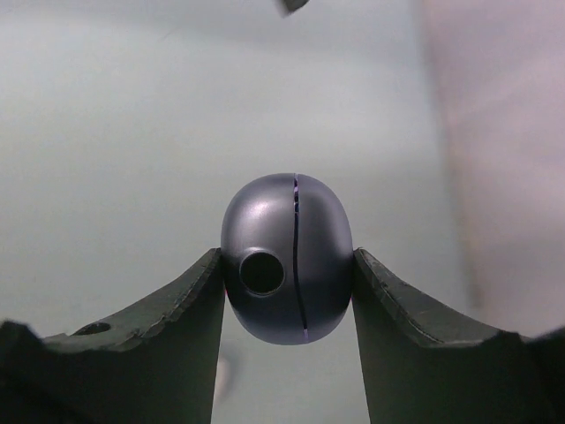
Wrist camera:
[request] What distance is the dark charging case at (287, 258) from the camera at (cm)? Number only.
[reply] 12.6
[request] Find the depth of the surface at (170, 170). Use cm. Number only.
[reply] 38.4
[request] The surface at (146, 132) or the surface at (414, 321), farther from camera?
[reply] surface at (146, 132)
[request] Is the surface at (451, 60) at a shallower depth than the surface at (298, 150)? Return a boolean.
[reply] false
